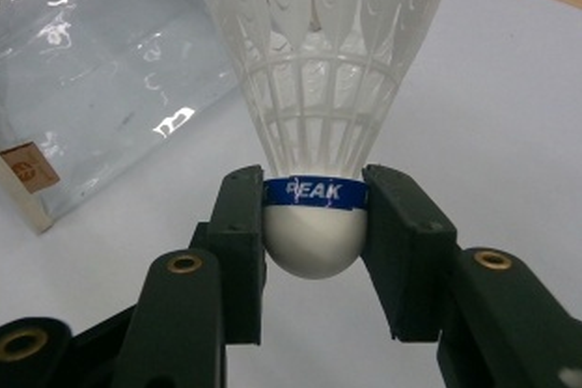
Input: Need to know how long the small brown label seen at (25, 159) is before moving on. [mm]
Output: 27 mm
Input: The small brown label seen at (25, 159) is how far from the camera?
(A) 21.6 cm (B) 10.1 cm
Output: (A)
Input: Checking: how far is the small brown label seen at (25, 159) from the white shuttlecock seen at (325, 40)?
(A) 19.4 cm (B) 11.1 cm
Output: (A)
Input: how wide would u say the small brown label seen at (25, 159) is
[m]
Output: 0.018 m
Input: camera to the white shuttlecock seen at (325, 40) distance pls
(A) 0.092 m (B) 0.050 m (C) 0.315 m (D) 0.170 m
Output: (A)
